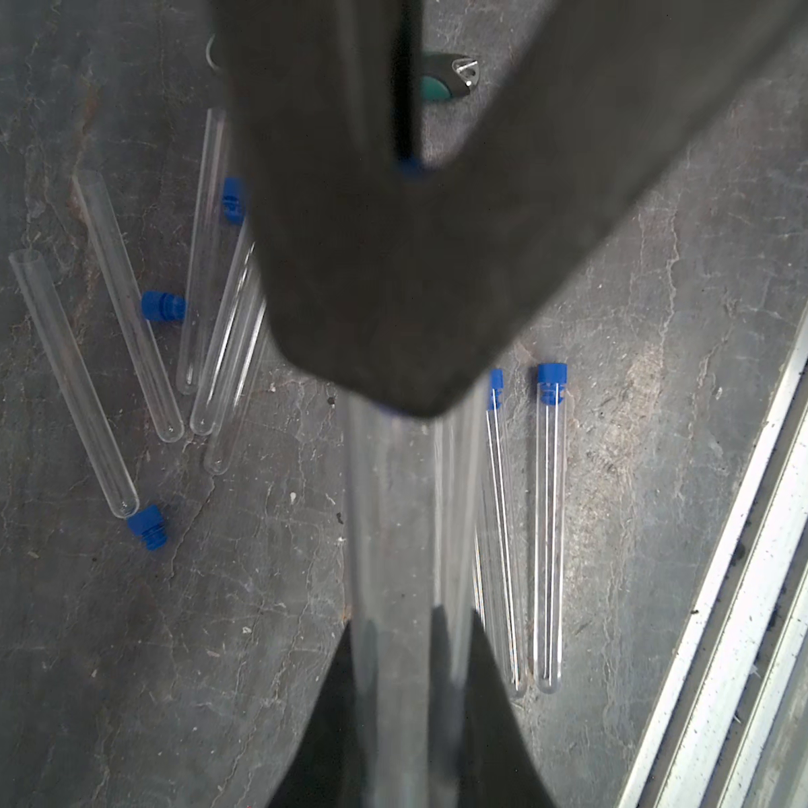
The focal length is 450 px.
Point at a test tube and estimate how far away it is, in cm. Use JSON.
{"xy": [88, 183], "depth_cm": 26.3}
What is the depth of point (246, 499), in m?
0.249
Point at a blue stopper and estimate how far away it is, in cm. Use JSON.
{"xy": [147, 523], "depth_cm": 23.8}
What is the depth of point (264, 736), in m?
0.240
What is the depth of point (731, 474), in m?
0.245
